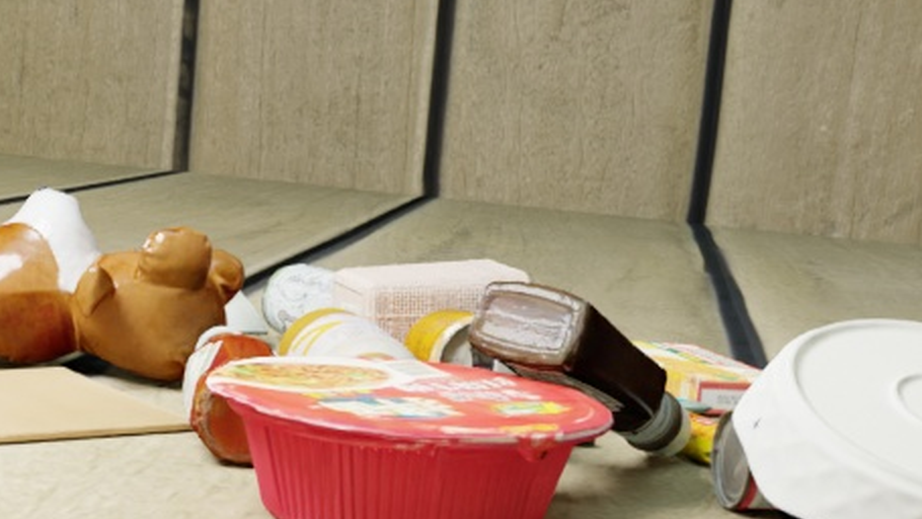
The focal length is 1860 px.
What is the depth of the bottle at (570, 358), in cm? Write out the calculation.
Endpoints: (479, 300), (689, 421)
True size ≈ 13.3 cm
Size in the image = √((689 - 479)² + (421 - 300)²) = 242 px
Depth = focal length × true size / size in the image = 1860 × 13.3 / 242 = 102.2 cm
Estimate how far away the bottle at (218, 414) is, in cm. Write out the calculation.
Endpoints: (242, 331), (215, 460)
True size ≈ 7.5 cm
Size in the image = √((242 - 215)² + (460 - 331)²) = 132 px
Depth = focal length × true size / size in the image = 1860 × 7.5 / 132 = 105.7 cm
